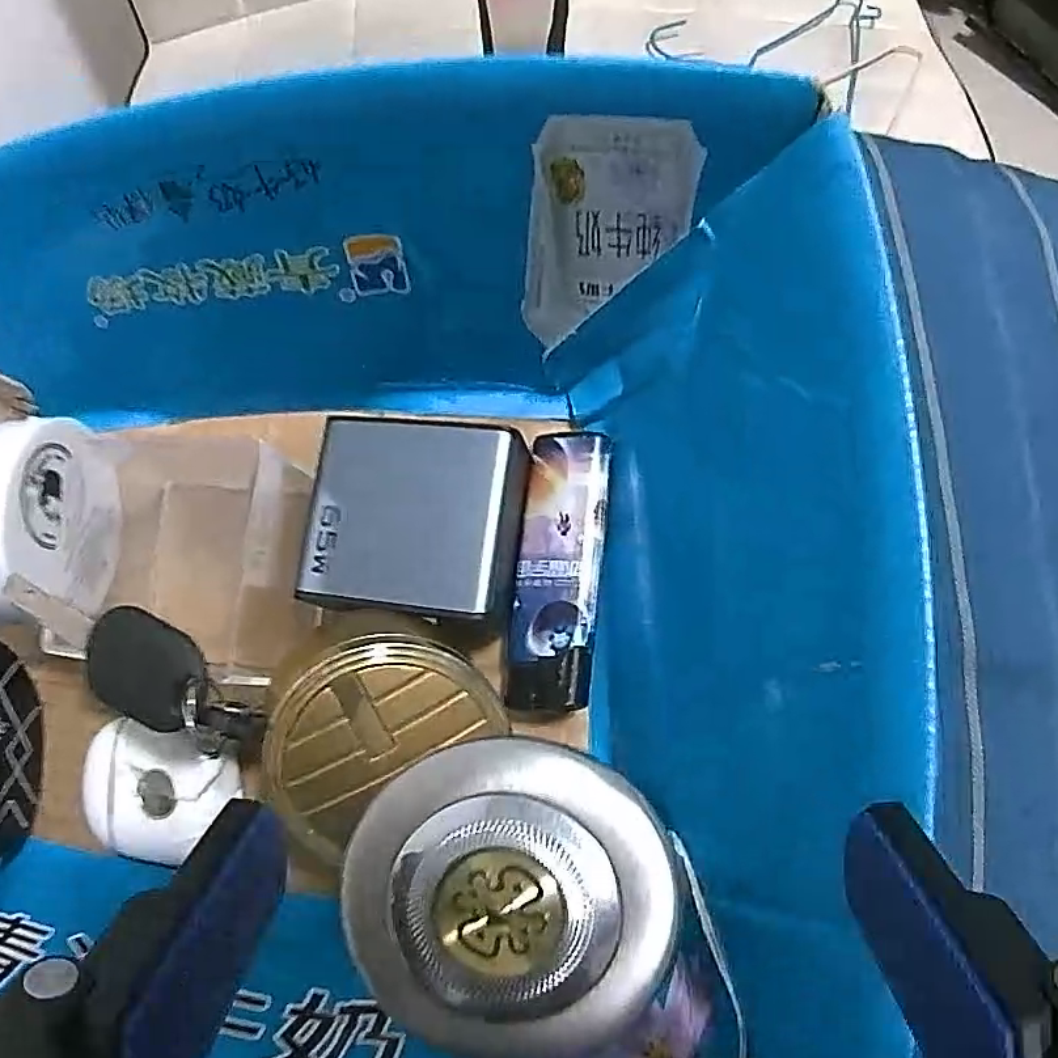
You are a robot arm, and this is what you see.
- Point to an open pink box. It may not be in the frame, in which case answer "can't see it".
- can't see it
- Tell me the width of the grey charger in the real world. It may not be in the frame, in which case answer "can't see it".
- 59 mm
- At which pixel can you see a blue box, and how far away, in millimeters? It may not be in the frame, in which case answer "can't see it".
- (x=832, y=515), 146 mm
